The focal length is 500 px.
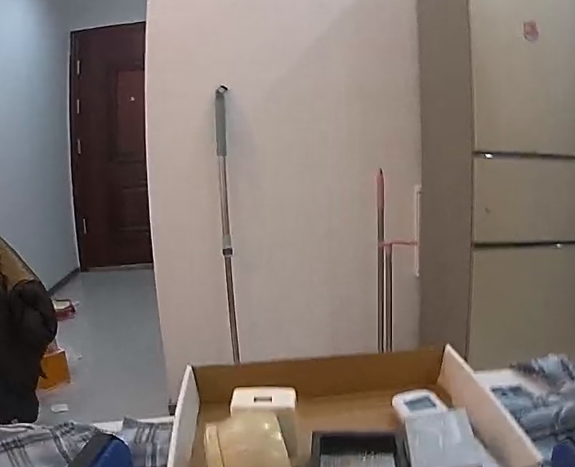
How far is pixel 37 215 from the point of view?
341.7 cm

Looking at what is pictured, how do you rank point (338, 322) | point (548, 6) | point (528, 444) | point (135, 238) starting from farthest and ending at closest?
point (135, 238)
point (338, 322)
point (548, 6)
point (528, 444)

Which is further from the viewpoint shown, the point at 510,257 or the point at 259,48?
the point at 259,48

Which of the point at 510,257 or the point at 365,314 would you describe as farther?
the point at 365,314

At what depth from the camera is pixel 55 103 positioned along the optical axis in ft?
12.46

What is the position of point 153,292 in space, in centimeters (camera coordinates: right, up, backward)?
(-97.5, -40.9, -352.3)

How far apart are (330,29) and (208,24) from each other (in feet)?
1.36

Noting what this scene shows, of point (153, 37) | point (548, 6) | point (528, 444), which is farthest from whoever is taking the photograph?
point (153, 37)

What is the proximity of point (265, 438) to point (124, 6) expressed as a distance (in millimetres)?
4490

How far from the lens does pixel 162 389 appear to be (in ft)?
6.62

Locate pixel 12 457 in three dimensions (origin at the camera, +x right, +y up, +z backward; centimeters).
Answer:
(-21.3, -15.9, -31.0)

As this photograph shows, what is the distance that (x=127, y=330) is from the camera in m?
2.78

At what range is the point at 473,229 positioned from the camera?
4.184 feet

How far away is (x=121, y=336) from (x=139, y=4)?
289.9cm

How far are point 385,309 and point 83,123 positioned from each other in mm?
3547

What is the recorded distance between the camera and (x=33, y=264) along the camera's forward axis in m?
3.30

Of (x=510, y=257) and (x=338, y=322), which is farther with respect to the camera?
(x=338, y=322)

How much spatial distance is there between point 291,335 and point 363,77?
3.095ft

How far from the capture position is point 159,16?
5.231 feet

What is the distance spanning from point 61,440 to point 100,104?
13.890ft

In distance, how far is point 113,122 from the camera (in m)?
4.11

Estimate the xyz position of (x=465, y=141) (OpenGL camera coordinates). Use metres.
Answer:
(0.477, 0.258, -1.291)

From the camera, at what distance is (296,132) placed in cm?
168.1
